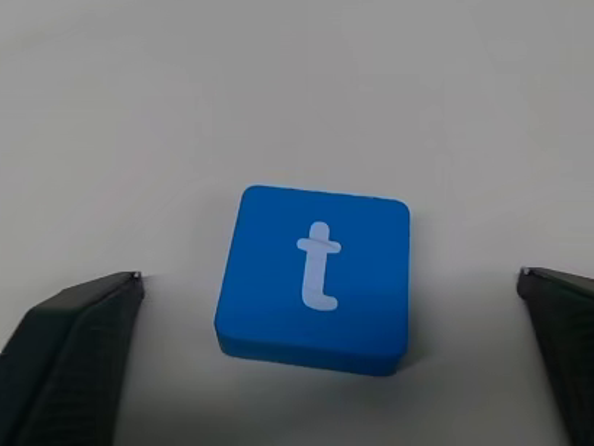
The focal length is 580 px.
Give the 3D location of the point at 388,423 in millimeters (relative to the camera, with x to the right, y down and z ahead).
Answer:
(15, 33, 95)

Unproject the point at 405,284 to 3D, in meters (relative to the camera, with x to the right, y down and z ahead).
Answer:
(0.018, 0.010, 0.096)

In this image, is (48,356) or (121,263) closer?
(48,356)

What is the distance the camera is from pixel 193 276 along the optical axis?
109 mm

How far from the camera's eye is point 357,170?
124 millimetres

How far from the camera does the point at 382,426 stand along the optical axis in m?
0.095

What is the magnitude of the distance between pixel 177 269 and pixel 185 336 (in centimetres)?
1.4

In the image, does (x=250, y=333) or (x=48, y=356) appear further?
(x=250, y=333)

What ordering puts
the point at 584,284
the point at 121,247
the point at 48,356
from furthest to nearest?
the point at 121,247 → the point at 584,284 → the point at 48,356

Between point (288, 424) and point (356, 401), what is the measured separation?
1.2cm

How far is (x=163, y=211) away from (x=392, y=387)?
5.6cm

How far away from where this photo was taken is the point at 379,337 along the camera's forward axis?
0.296 ft

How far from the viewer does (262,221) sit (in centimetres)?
10.2

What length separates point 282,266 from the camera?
0.319 feet

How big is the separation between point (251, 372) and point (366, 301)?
0.024 m

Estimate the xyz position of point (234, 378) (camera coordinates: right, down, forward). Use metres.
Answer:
(-0.011, 0.027, 0.098)

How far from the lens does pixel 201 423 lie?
0.306ft

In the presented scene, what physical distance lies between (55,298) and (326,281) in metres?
0.042

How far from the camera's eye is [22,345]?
66mm

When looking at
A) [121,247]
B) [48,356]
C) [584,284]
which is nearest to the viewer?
[48,356]

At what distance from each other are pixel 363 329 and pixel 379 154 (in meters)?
0.048

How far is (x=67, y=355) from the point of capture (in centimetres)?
6.7

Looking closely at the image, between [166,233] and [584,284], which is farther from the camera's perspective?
[166,233]
